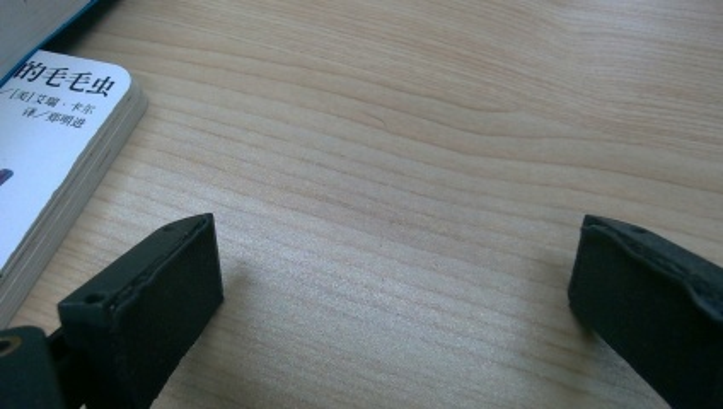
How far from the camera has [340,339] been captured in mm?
92

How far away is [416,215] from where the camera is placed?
10.7 cm

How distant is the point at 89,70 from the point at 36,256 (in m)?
0.061

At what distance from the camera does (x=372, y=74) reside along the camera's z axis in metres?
0.131

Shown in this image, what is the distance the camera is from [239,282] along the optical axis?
0.098 meters

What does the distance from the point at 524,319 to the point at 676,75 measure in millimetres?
109

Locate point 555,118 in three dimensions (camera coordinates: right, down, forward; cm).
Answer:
(6.4, -2.8, 12.2)

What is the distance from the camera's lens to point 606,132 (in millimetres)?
119

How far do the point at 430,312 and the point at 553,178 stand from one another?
5.7 centimetres

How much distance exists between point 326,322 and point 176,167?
2.64 inches

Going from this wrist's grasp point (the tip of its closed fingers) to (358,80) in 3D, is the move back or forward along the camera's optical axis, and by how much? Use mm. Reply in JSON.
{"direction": "forward", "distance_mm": 18}

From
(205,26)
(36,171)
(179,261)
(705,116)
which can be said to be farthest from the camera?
(205,26)

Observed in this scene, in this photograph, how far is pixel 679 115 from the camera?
0.123 metres

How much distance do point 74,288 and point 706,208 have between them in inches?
7.02

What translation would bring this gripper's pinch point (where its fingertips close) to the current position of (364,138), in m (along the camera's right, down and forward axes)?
(-0.008, -0.027, 0.006)

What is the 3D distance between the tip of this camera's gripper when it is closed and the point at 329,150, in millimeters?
30

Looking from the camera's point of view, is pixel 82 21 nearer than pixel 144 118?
No

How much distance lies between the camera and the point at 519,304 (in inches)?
3.75

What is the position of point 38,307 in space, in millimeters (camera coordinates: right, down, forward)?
(-83, 27, 95)

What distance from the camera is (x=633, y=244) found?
6.7cm

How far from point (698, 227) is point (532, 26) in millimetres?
89

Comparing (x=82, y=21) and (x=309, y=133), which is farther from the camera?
(x=82, y=21)

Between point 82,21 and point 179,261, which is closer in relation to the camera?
point 179,261

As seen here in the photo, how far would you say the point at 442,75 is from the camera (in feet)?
0.429

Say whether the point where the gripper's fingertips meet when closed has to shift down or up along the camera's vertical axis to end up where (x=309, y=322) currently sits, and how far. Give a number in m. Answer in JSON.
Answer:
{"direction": "down", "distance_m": 0.024}

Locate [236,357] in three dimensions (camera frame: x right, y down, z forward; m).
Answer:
(-0.030, 0.037, 0.090)

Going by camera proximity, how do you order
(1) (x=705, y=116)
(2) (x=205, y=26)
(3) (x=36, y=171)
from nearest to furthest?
(3) (x=36, y=171) < (1) (x=705, y=116) < (2) (x=205, y=26)
